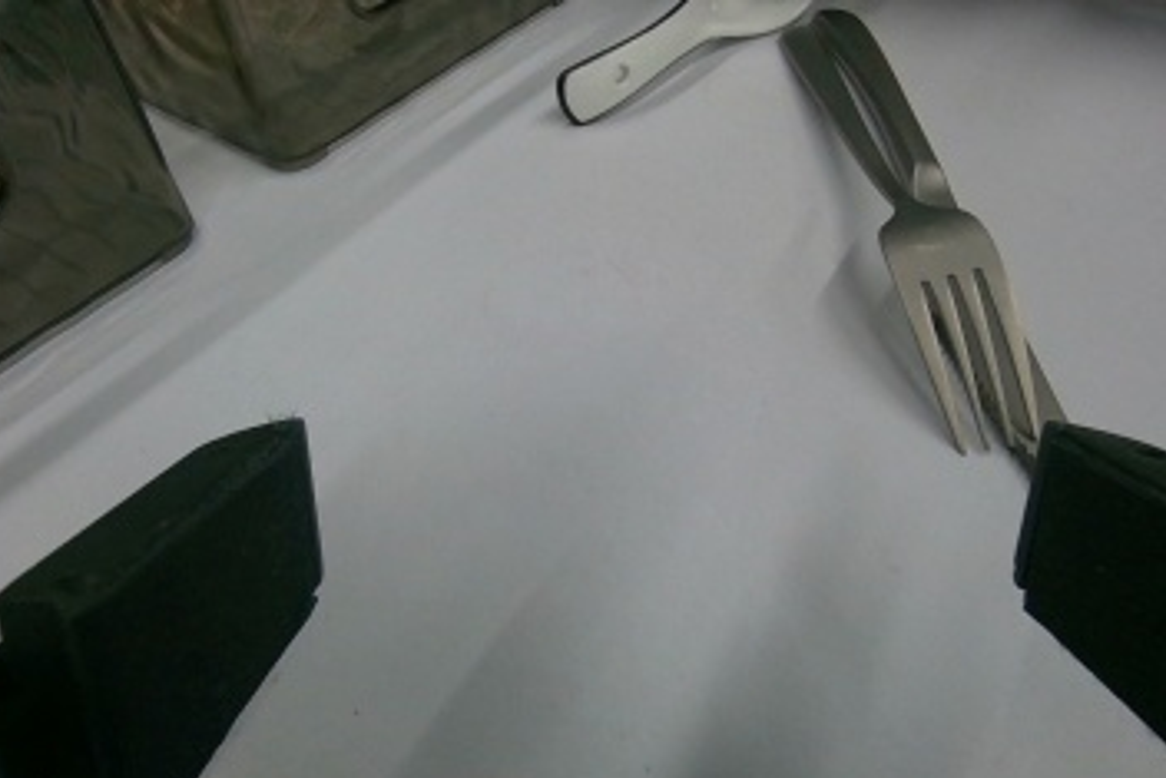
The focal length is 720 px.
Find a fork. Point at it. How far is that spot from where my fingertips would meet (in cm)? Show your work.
Where the fingertips would meet: at (664, 445), depth ~ 11.4 cm
Fork: at (935, 240), depth ~ 16.7 cm
Ahead = object depth - fingertip depth = 16.7 - 11.4 = 5.3 cm
Right of the fingertips ~ 6.8 cm
Down from the fingertips ~ -4.4 cm
Straight-line distance = sqrt(ahead**2 + right**2 + down**2) = sqrt(5.3**2 + 6.8**2 + (-4.4)**2) = 9.7 cm
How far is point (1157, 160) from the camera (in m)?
0.24
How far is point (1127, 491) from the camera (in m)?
0.07
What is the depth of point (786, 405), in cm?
16.7
